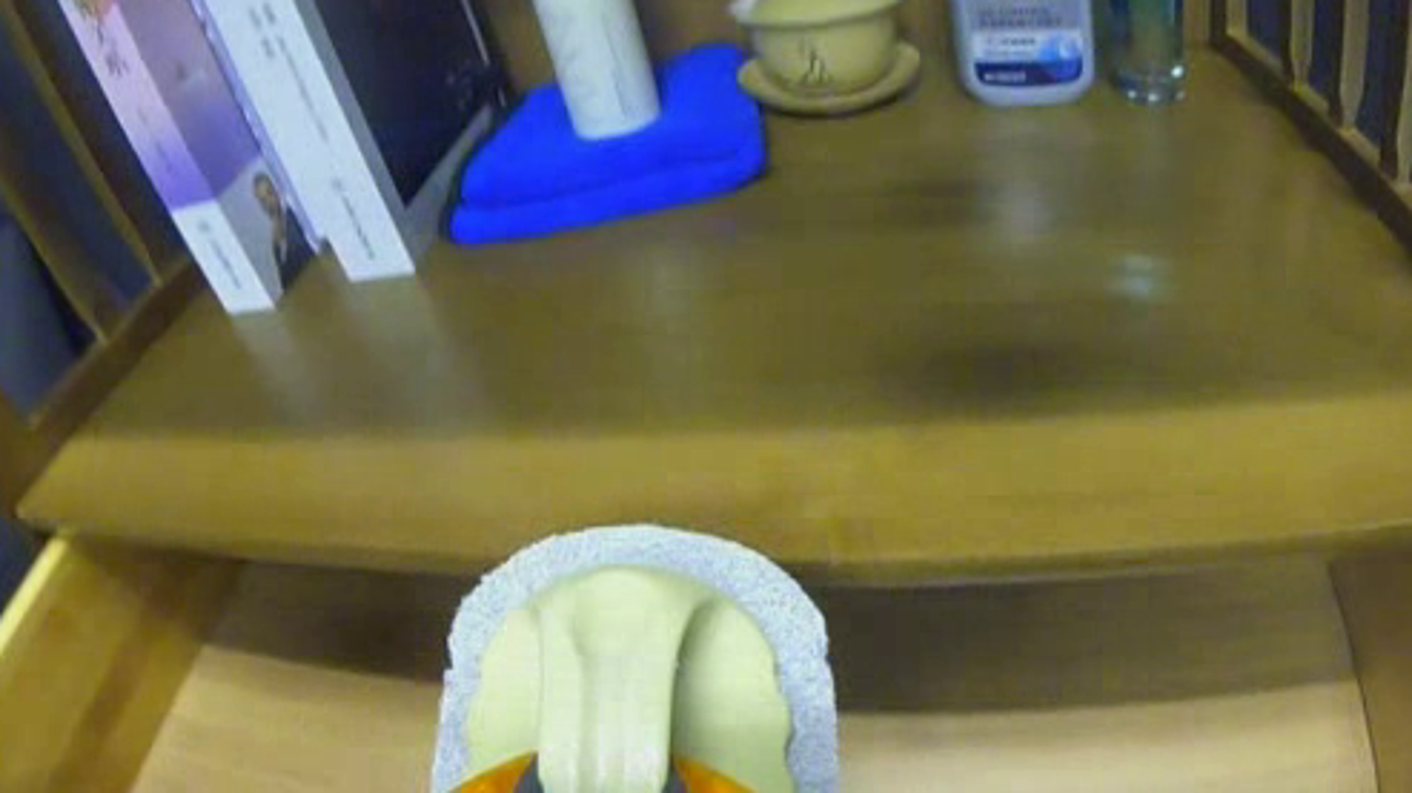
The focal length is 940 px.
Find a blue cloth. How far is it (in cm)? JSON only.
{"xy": [614, 158], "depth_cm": 38.6}
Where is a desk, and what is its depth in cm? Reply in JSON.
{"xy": [943, 359], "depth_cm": 27.6}
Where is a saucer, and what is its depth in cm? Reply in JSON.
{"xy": [840, 101], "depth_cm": 40.1}
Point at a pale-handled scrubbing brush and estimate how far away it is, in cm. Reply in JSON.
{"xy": [634, 697], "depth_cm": 13.7}
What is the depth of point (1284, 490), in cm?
20.0
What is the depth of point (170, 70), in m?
0.332
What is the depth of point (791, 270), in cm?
33.2
